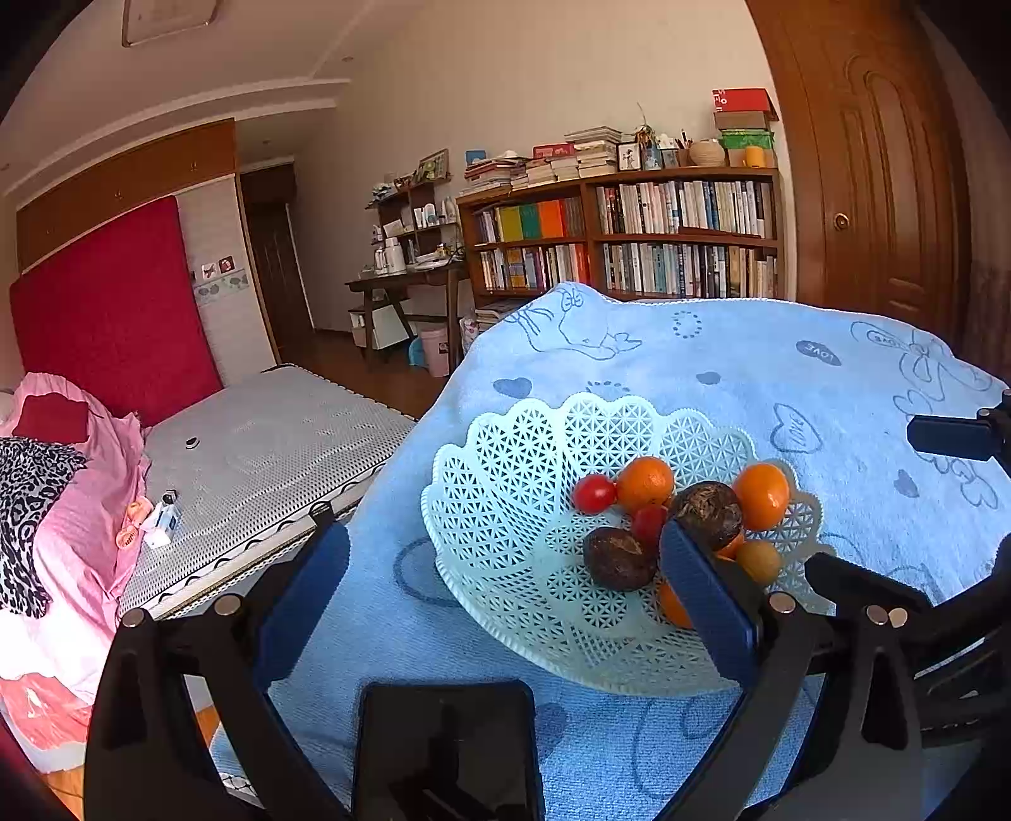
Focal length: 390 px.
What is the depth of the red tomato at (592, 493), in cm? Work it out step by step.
Physical size ≈ 2.8 cm
Edge pixels: (575, 508), (610, 480)
Size in pixels = √((610 − 575)² + (508 − 480)²) = 45 px
Depth = focal length × physical size ÷ size in pixels = 390 × 2.8 ÷ 45 = 24.3 cm
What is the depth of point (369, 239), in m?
3.15
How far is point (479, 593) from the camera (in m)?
0.15
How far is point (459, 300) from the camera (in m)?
2.28
